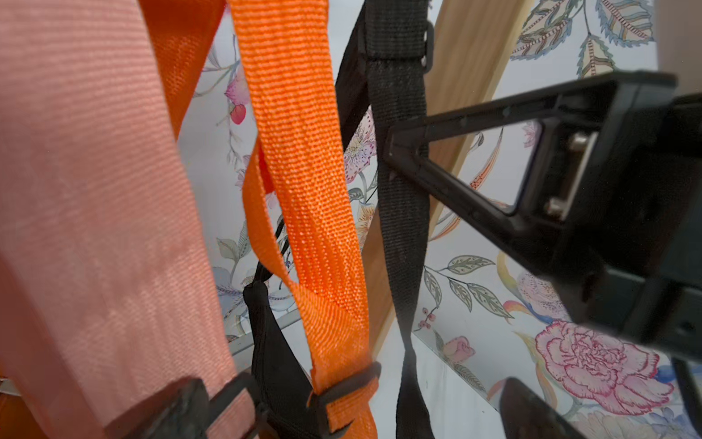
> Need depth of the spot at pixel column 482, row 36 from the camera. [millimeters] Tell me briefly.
The range from the camera to the spot at pixel column 482, row 36 is 168 mm.
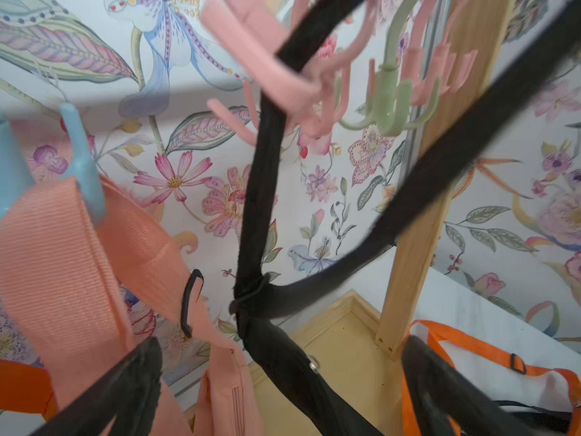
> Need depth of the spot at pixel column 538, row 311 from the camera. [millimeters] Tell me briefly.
The range from the camera to the spot at pixel column 538, row 311 is 570 mm.
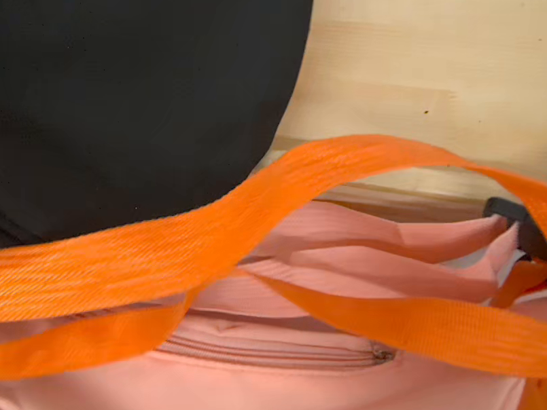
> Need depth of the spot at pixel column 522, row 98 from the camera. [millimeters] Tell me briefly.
The range from the camera to the spot at pixel column 522, row 98 is 355 mm.
